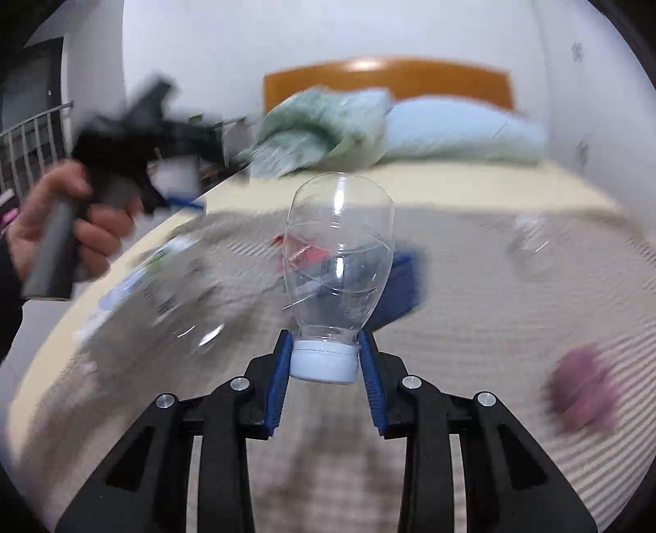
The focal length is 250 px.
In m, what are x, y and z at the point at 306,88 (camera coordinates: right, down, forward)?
(-0.128, -1.184, 1.307)

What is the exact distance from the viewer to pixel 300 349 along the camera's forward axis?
107 mm

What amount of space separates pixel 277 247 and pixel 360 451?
12.92 inches

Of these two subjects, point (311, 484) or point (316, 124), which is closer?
point (311, 484)

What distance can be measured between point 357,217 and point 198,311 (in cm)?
25.8

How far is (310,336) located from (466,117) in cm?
115.0

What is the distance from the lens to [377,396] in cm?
7.8

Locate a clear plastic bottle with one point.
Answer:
(338, 254)

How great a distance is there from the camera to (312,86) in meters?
1.294

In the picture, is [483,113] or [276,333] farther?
[483,113]

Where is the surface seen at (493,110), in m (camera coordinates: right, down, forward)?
(0.809, -0.782, 0.823)

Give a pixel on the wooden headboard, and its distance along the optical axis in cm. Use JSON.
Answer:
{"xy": [390, 78], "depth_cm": 119.7}

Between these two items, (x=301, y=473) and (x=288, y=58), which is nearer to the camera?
(x=301, y=473)

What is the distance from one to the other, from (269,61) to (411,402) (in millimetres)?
1940

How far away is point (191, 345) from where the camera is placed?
247 millimetres

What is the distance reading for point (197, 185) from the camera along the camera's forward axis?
1561 mm

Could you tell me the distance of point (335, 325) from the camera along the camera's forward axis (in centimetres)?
11.7

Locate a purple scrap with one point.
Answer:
[582,390]

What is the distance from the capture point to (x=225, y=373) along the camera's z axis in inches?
8.46

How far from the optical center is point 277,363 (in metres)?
0.093
